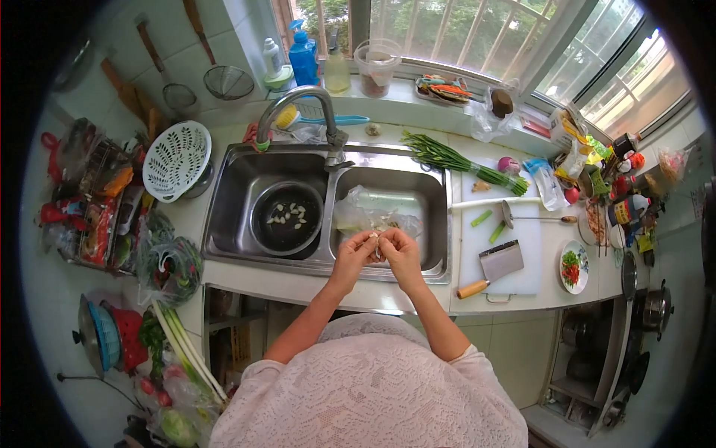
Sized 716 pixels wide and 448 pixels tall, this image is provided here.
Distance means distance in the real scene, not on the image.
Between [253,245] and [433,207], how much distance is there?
66.7 centimetres

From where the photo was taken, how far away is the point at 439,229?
2.514 ft

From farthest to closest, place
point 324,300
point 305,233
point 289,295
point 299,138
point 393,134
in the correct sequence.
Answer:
point 305,233, point 393,134, point 289,295, point 299,138, point 324,300

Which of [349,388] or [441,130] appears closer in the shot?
[349,388]

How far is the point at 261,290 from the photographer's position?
596 mm

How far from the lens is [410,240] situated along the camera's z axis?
41.1cm

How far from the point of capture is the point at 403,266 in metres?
0.395

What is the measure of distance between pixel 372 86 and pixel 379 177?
1.012 feet

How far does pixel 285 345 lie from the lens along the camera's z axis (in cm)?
34.8

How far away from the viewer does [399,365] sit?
0.279m

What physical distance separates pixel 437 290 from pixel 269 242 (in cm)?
59.8

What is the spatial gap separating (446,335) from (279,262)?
0.477m

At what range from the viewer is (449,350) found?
0.364 meters

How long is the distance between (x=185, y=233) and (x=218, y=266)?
174 millimetres

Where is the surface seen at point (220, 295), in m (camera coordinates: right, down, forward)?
(-0.634, 0.250, 0.797)

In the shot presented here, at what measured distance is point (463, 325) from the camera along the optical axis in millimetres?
1293

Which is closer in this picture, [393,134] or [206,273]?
[206,273]

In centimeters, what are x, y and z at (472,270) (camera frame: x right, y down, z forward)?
(29.2, 9.9, 60.6)

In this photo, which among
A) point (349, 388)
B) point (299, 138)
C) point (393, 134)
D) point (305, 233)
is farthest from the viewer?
point (305, 233)

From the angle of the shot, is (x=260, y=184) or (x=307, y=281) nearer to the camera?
(x=307, y=281)

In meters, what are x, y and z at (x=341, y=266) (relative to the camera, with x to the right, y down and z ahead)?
(-0.050, 0.053, 0.392)

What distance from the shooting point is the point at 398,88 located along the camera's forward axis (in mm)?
613

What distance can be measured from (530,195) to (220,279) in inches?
41.68
